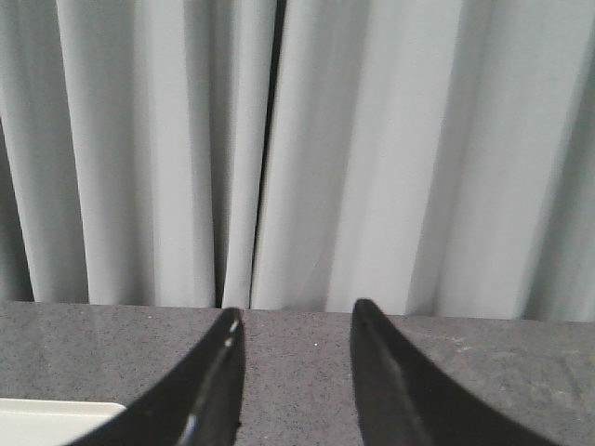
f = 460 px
The spot at (143, 292) is further than the spot at (569, 373) by how much? (Unit: m) Roughly is fine. Tell me briefly. -> Approximately 0.13 meters.
What's the spatial distance between the spot at (352, 186) and the spot at (352, 218)? (Unit: m) Roughly is fine. Answer in a sentence. -> It comes to 0.05 meters.
Could you estimate how far the spot at (72, 170) is from the camera? (Unit: m) Roughly is fine. Tell me briefly. -> 0.65 meters.
Tell me the distance from the viewpoint to the spot at (56, 160). (Unit: m) Roughly is fine. Tell me briefly. -> Depth: 0.64 meters.
What's the depth of the spot at (182, 203) in this frame? (Unit: m) Roughly is fine. Tell me briefly. -> Looks like 0.62 meters.
Give the depth of the spot at (352, 218) relative to the camera. (Unit: m) Roughly is fine. Tell me briefly. -> 0.68 meters, roughly.
For the log: distance between the spot at (56, 160) and the spot at (143, 292)? (Unit: m) Roughly is fine. Tell me briefly. -> 0.23 meters
